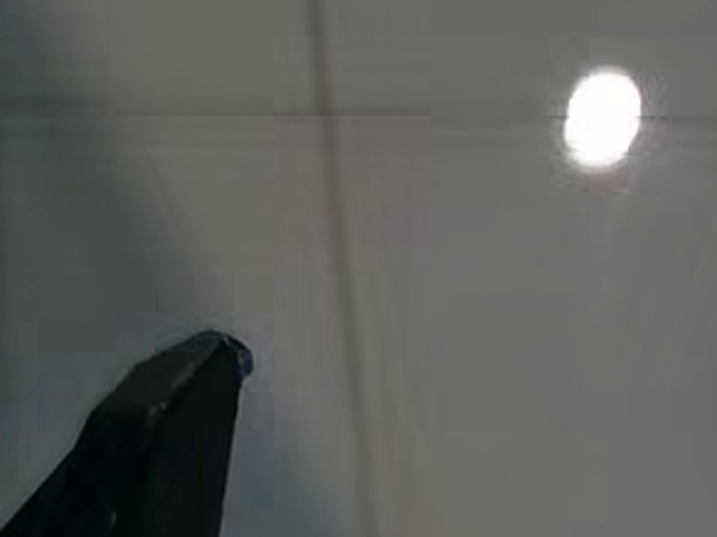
| the surface at x=144, y=493 depth value | 8.2 centimeters |
| viewer distance to the surface at x=464, y=333 | 81.2 centimeters |
| distance camera to the surface at x=3, y=331 | 92.7 centimeters |
| the surface at x=33, y=304 range from camera | 90.8 centimeters |
| camera range gap the surface at x=627, y=422 over the surface at x=60, y=481 | 71.6 centimeters |
| the surface at x=144, y=493 → the surface at x=33, y=304 length | 86.8 centimeters |
